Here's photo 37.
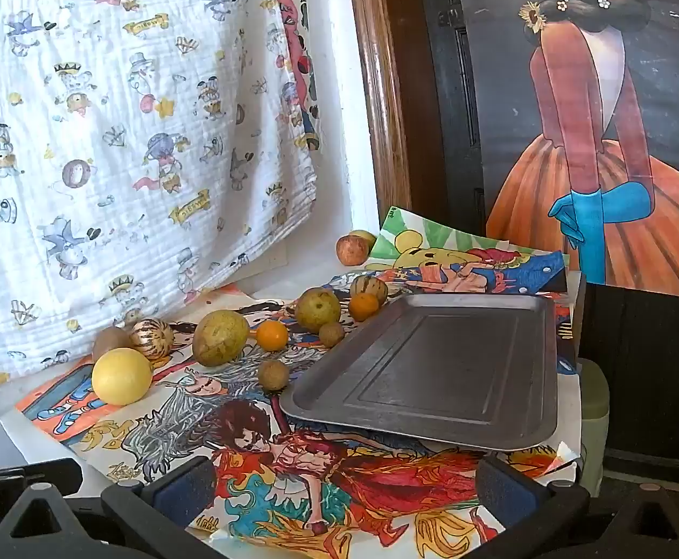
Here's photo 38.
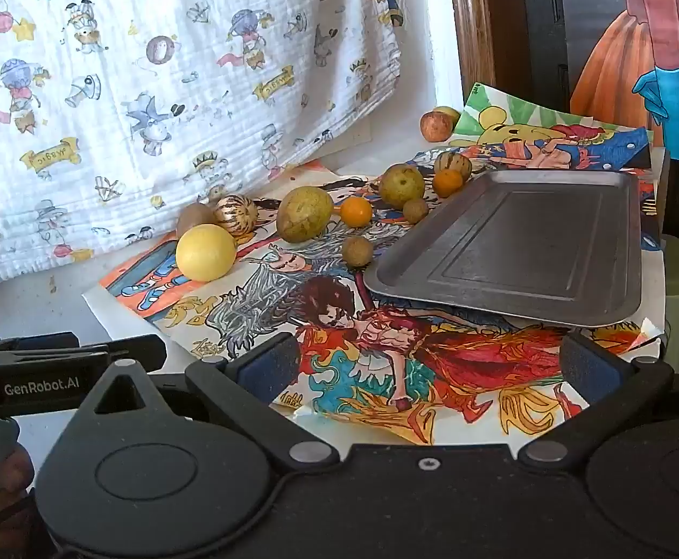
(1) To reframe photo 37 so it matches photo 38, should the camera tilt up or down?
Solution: Down
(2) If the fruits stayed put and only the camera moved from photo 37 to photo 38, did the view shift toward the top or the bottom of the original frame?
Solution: The bottom
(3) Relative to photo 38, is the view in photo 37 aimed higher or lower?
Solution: Higher
